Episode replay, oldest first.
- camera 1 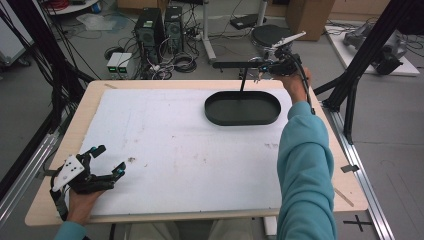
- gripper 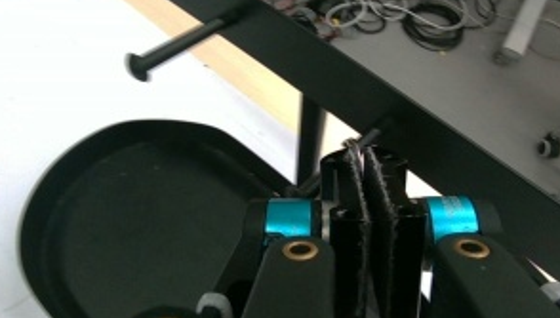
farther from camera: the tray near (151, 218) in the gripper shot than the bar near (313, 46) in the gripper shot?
yes
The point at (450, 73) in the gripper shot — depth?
approximately 1.350m
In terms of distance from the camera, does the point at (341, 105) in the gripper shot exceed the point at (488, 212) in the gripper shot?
yes
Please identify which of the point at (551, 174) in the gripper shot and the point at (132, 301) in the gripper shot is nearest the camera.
the point at (132, 301) in the gripper shot
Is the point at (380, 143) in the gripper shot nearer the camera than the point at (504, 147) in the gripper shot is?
yes
